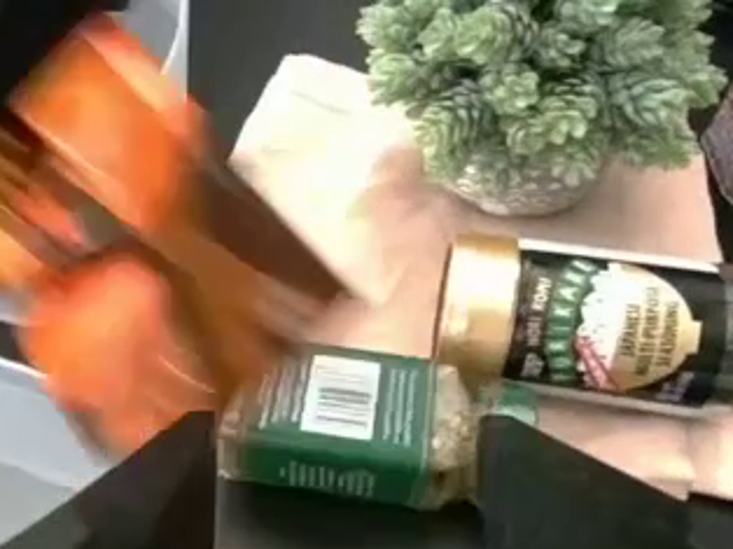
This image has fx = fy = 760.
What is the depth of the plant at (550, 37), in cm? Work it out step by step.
Real size ≈ 14.0 cm
Endpoints: (365, 37), (708, 37)
Apparent size = 708 - 365 = 343 px
Depth = focal length * real size / apparent size = 760 * 14.0 / 343 = 31.0 cm
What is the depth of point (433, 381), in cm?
25.8
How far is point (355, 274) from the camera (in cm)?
34.9
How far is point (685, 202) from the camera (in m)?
0.377
